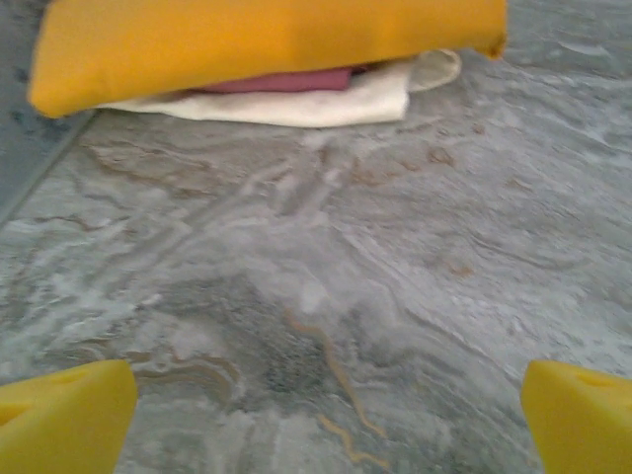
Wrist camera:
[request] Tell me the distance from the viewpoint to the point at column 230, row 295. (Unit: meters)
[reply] Approximately 0.172 m.
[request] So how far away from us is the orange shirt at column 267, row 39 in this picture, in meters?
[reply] Approximately 0.208 m.
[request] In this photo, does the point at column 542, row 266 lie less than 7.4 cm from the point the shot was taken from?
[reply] No.
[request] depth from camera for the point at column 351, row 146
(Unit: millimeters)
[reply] Approximately 226 mm.
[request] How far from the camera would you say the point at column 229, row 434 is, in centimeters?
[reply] Approximately 13.7 cm.
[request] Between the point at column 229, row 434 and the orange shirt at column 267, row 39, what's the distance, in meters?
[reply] Approximately 0.190 m.
